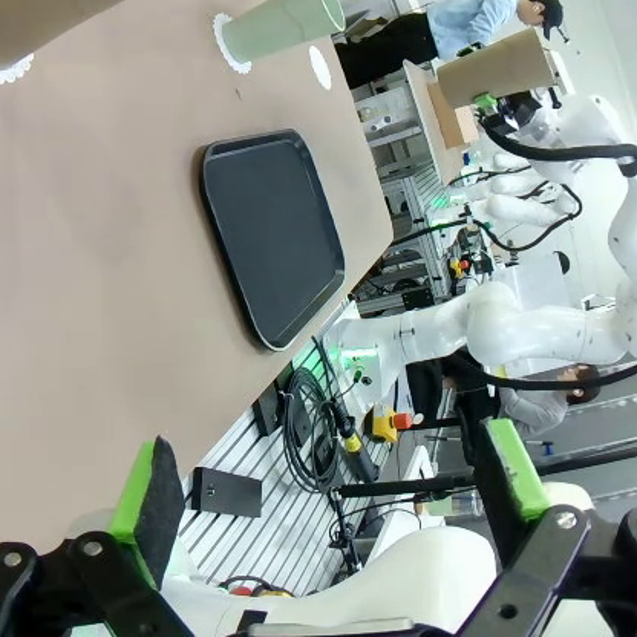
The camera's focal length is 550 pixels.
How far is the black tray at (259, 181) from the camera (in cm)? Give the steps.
True size: about 26.3 cm
Opposite edges: (243, 138), (307, 322)
Size in pixels = sqrt((307 - 243)^2 + (322 - 138)^2) = 195 px
Distance = focal length * true size / size in pixels = 550 * 26.3 / 195 = 74.2 cm
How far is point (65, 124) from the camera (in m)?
0.44
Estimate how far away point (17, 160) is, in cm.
38.4
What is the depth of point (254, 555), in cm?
77.8
